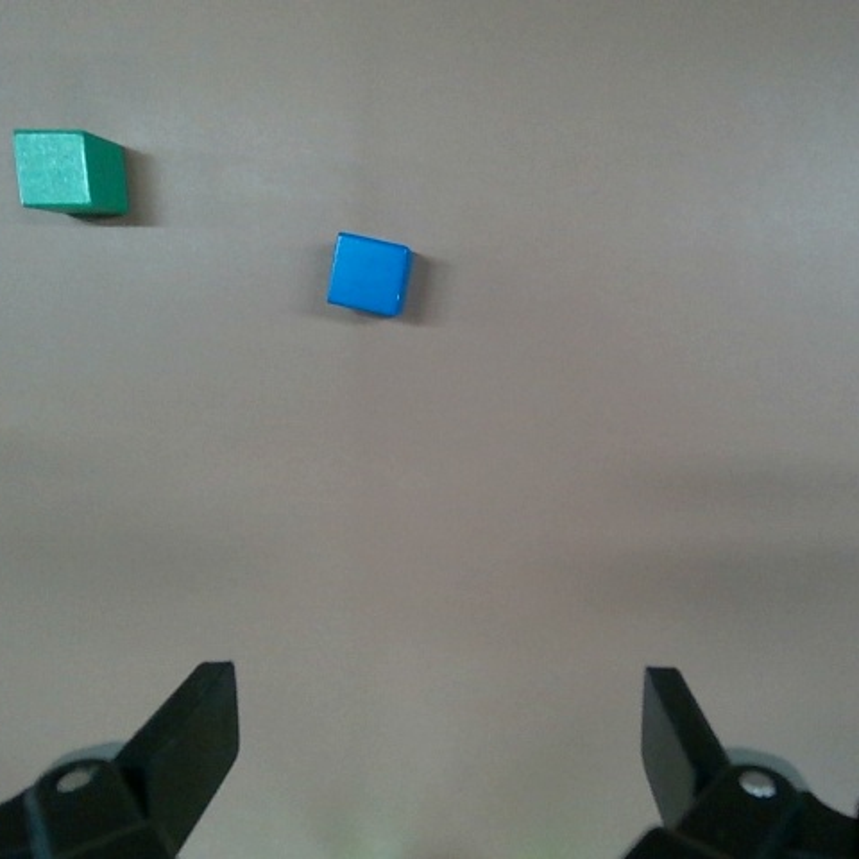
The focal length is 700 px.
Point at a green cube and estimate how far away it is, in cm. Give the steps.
Position in the image: (72, 170)
Edges: (70, 131), (70, 212)
Span in the image = 212 - 131 = 81 px
Actual span ≈ 5.3 cm
Distance = focal length × actual span / span in the image = 700 × 5.3 / 81 = 45.8 cm
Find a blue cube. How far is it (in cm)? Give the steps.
Position in the image: (371, 267)
Edges: (333, 268), (407, 282)
Span in the image = √((407 - 333)² + (282 - 268)²) = 75 px
Actual span ≈ 5.2 cm
Distance = focal length × actual span / span in the image = 700 × 5.2 / 75 = 48.5 cm
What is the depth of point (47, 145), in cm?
46.4
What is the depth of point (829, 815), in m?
0.10
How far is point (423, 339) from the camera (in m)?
0.54
